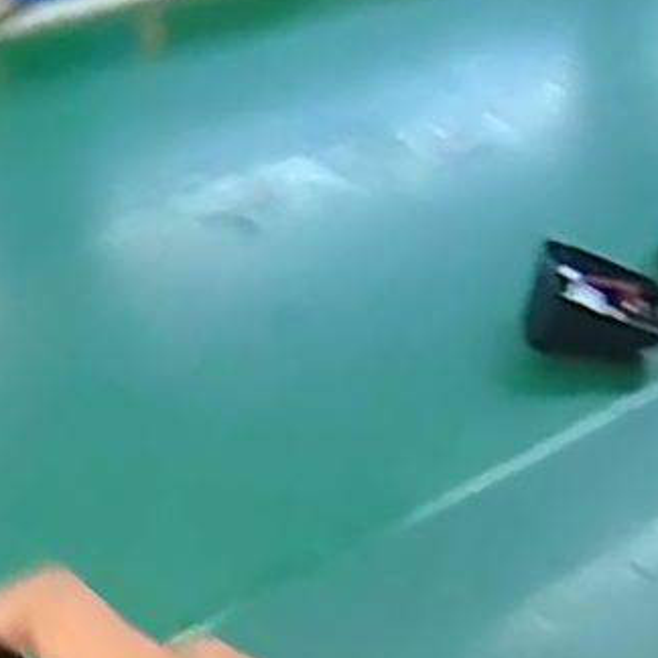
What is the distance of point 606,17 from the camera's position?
3.457ft

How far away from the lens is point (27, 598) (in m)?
0.333

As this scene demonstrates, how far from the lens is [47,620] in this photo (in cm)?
32.8

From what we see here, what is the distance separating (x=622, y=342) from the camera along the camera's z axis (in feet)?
1.949

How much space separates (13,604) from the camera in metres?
0.334

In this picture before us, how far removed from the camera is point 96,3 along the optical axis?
0.821 m

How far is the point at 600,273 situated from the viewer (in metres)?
0.607

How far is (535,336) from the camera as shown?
1.964ft

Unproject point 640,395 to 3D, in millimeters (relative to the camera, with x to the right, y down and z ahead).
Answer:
(141, 29, 597)

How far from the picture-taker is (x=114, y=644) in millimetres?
325
